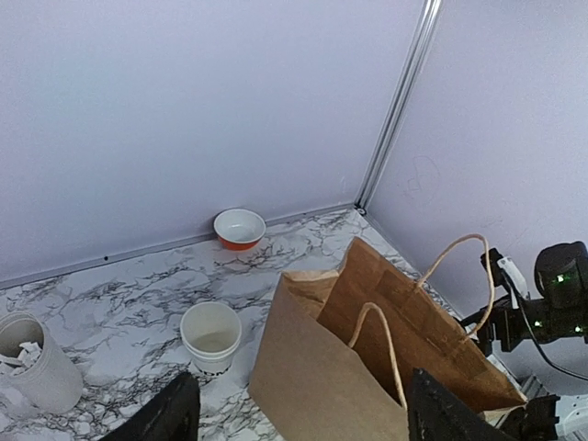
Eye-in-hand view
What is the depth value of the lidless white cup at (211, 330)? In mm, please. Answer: 459 mm
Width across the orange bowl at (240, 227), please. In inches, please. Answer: 4.5 in
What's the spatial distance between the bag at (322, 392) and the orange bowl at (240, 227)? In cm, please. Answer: 51.4 cm
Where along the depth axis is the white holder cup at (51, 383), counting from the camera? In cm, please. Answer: 30.2 cm
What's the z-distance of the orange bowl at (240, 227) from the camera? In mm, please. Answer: 734 mm
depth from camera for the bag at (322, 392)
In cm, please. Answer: 27.3 cm
